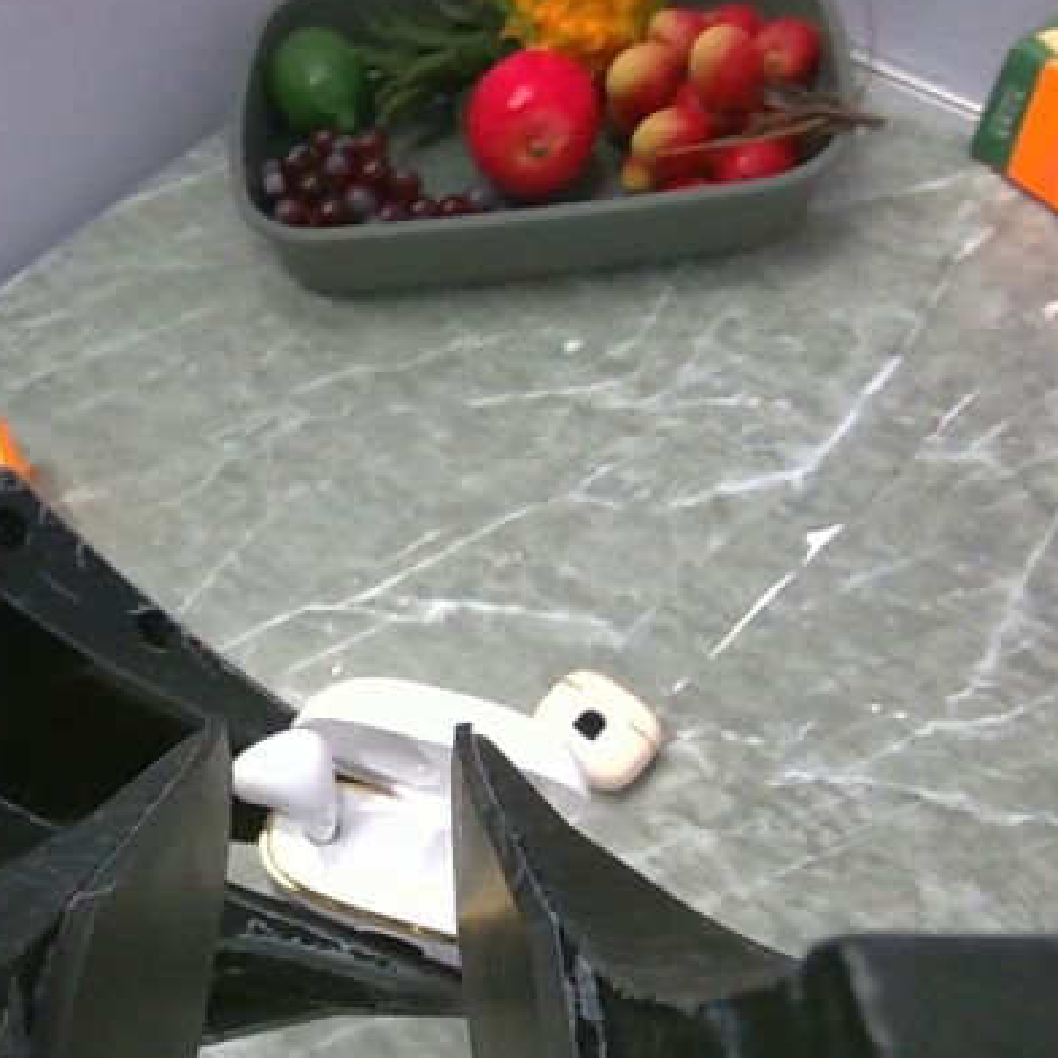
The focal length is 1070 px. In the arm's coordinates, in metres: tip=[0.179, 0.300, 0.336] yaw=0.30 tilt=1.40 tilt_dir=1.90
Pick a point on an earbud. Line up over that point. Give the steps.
Earbud: pixel (284, 773)
Going straight down, the gripper lands at: (389, 850)
Gap right in the image ≈ -0.016 m
Gap up in the image ≈ 0.010 m
Image right, in the arm's axes = (cos(yaw), sin(yaw)) = (cos(0.30), sin(0.30)) = (0.955, 0.296)
Image up, in the arm's axes = (-sin(yaw), cos(yaw)) = (-0.296, 0.955)
Move = gap right * image right + gap up * image up = -0.016 * (0.955, 0.296) + 0.010 * (-0.296, 0.955) = (-0.018, 0.005) m
Target = tip + move = (0.179, 0.300) + (-0.018, 0.005) = (0.161, 0.305) m
Length of the move = sqrt((-0.018)^2 + 0.005^2) = 0.019 m
Lined up before the move (within 0.02 m)? 0.019 < 0.02, so yes
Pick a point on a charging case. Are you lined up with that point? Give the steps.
Charging case: pixel (387, 873)
Going straight down, the gripper lands at: (389, 850)
Gap right in the image ≈ 0.000 m
Gap up in the image ≈ -0.004 m
Image right, in the arm's axes = (cos(yaw), sin(yaw)) = (cos(0.30), sin(0.30)) = (0.955, 0.296)
Image up, in the arm's axes = (-sin(yaw), cos(yaw)) = (-0.296, 0.955)
Move = gap right * image right + gap up * image up = 0.000 * (0.955, 0.296) + (-0.004) * (-0.296, 0.955) = (0.001, -0.004) m
Target = tip + move = (0.179, 0.300) + (0.001, -0.004) = (0.180, 0.296) m
Length of the move = sqrt(0.001^2 + (-0.004)^2) = 0.004 m
Lined up (within 0.02 m)? 0.004 < 0.02, so yes
